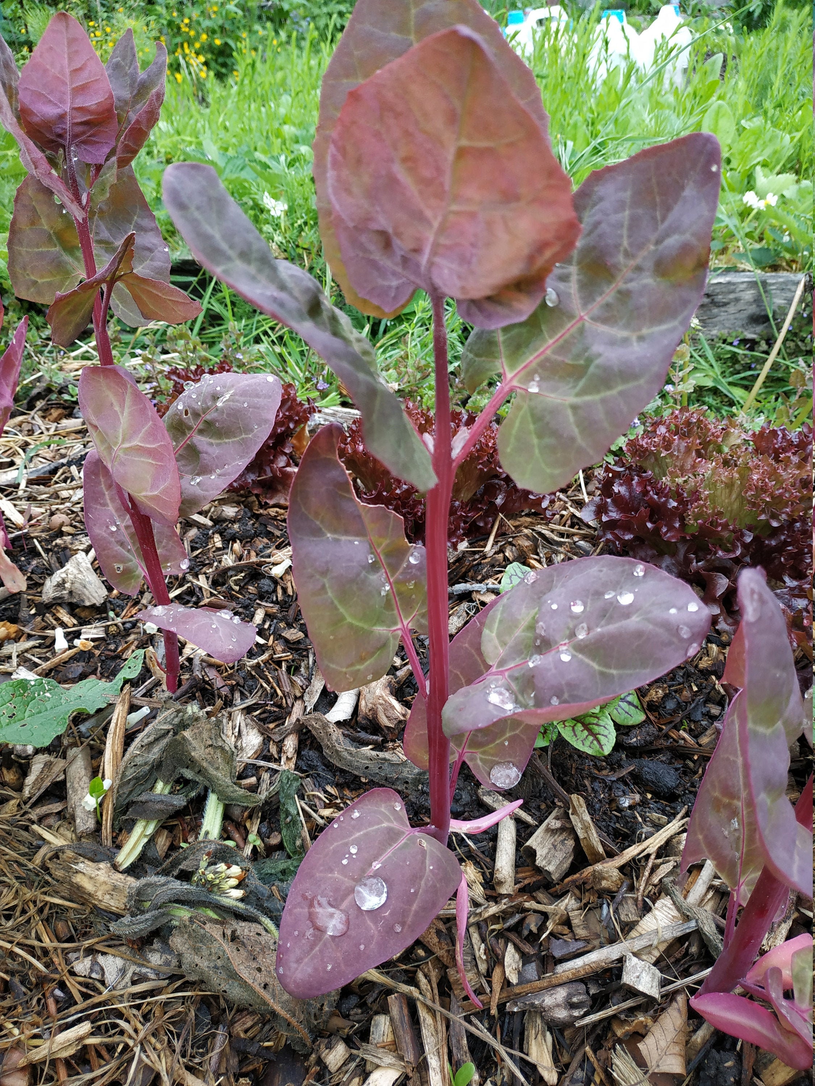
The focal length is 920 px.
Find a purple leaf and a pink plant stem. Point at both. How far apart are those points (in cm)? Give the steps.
Purple leaf: at (605, 312), depth ≈ 25.2 cm
Pink plant stem: at (438, 582), depth ≈ 27.4 cm
Offset across the image ≈ 8.8 cm
Depth offset = 27.4 - 25.2 = 2.2 cm
Straight-line distance = √(offset across the image² + depth offset²) = √(8.8² + 2.2²) = 9.1 cm
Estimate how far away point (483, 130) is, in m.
0.202
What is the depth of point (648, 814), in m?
0.389
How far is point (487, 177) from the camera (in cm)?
20.9
